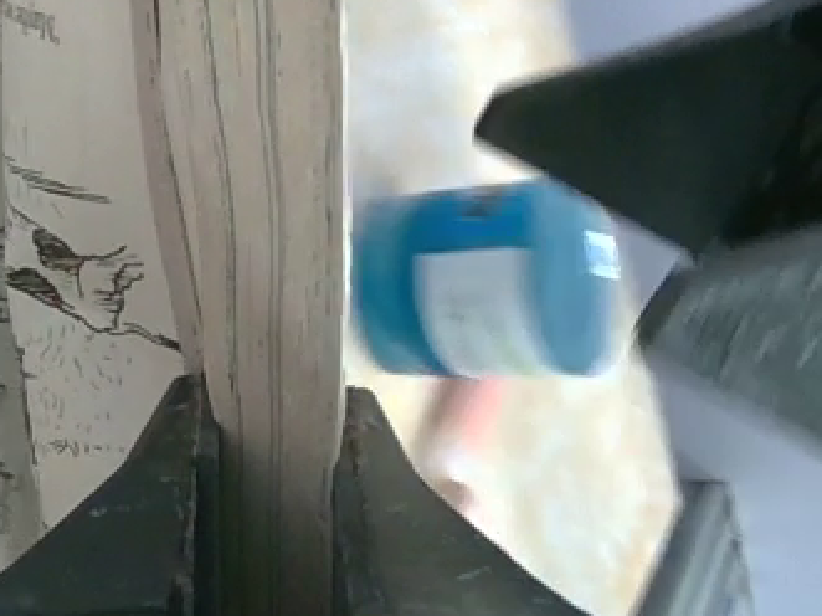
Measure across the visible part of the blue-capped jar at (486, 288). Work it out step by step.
True size ≈ 6.1 cm
Endpoints: (484, 188), (489, 377)
Size in pixels = √((489 − 484)² + (377 − 188)²) = 189 px
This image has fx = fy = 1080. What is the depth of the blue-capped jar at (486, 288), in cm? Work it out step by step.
Distance = focal length × true size / size in pixels = 1080 × 6.1 / 189 = 34.9 cm
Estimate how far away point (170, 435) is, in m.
0.119
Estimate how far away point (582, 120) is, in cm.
22.7
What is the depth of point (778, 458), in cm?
66.2
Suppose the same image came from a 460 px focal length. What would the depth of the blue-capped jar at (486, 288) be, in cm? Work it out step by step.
Distance = focal length × true size / size in pixels = 460 × 6.1 / 189 = 14.8 cm
